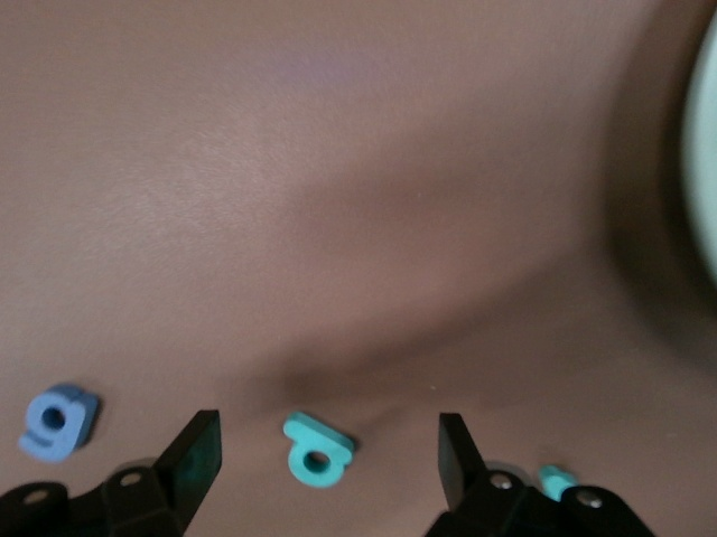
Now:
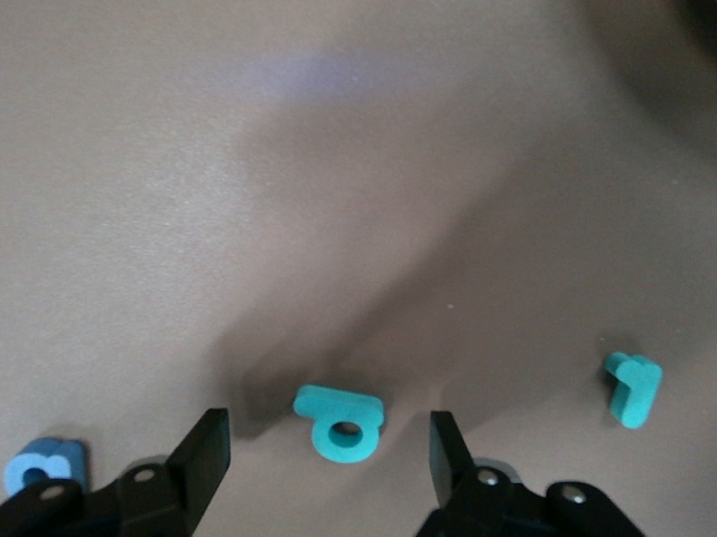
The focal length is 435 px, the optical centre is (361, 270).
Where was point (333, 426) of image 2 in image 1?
[308, 452]
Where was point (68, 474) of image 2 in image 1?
[80, 425]
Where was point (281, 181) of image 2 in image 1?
[335, 250]
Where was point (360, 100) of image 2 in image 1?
[416, 210]
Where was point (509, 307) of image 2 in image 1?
[478, 402]
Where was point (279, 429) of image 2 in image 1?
[263, 439]
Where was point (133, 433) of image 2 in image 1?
[144, 404]
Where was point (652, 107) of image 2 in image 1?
[633, 288]
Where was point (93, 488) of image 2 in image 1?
[93, 437]
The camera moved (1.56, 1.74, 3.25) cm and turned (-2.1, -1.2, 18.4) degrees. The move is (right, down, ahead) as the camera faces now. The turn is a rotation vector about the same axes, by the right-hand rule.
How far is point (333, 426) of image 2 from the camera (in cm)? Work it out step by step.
Match in image 1: (308, 452)
Lens distortion: small
With the camera's turn undone = (308, 452) rotated by (2.1, 1.2, -18.4) degrees = (374, 439)
Parallax in x = 374 - 333 = 41 px
Pixels from centre = 374 - 361 = 13 px
Depth = (focal length · move right - pixels from centre · move ahead) / parallax = (435 · 1.56 - 13 · 3.25) / 41 = (678.6 - 42.25) / 41 = 636.35 / 41 = 15.5 cm
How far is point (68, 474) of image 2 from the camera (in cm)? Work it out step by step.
Match in image 1: (80, 425)
Lens distortion: small
With the camera's turn undone = (80, 425) rotated by (2.1, 1.2, -18.4) degrees = (156, 483)
Parallax in x = 156 - 68 = 88 px
Pixels from centre = 156 - 361 = -205 px
Depth = (focal length · move right - pixels from centre · move ahead) / parallax = (435 · 1.56 - (-205) · 3.25) / 88 = (678.6 - (-666.25)) / 88 = 1344.85 / 88 = 15.3 cm
